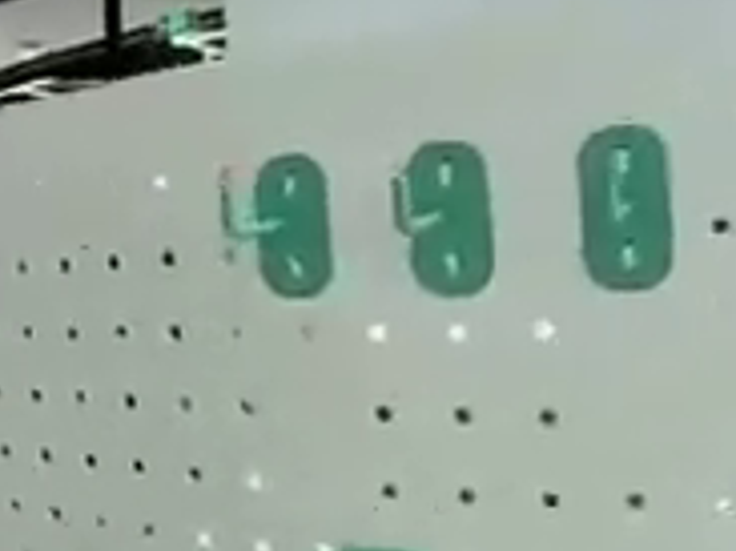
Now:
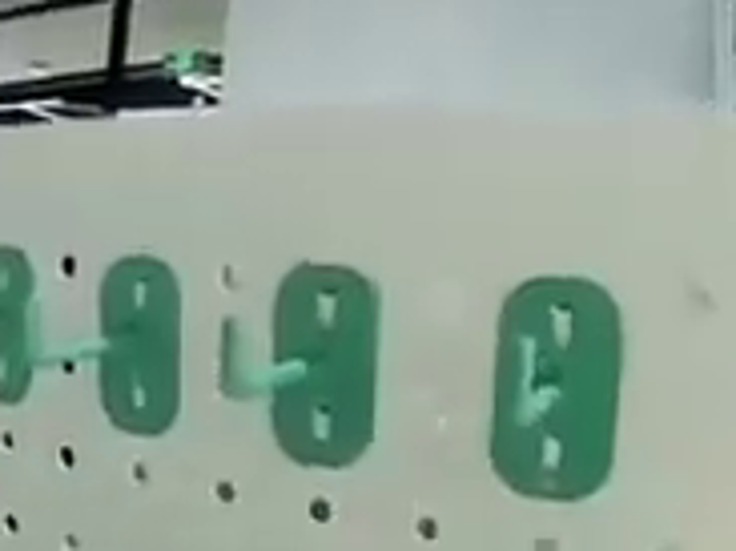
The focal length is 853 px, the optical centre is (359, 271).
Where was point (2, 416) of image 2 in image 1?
[292, 311]
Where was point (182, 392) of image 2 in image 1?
[491, 251]
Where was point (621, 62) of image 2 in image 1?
out of view
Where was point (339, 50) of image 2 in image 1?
out of view
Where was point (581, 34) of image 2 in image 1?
out of view
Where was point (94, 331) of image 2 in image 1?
[393, 214]
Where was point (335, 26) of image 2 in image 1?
out of view
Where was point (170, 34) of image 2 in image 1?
out of view
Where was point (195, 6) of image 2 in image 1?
out of view
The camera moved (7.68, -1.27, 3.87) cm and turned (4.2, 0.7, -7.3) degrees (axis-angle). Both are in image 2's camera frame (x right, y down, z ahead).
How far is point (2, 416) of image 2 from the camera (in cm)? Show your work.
In image 1: (292, 311)
Lens distortion: too large to triangulate
Depth by eye ≈ 23.0 cm
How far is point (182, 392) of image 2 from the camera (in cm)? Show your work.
In image 1: (491, 251)
Lens distortion: small
Without the rotation = (491, 251) rotated by (-4.2, -0.7, 7.3) degrees = (478, 330)
Disparity in x = 478 − 182 = 296 px
Pixels from centre = 478 − 359 = 119 px
Depth = (focal length × move right − pixels from centre × move ahead) / disparity = (853 × 7.68 − 119 × 3.87) / 296 = (6551.04 − 460.53) / 296 = 6090.51 / 296 = 20.6 cm
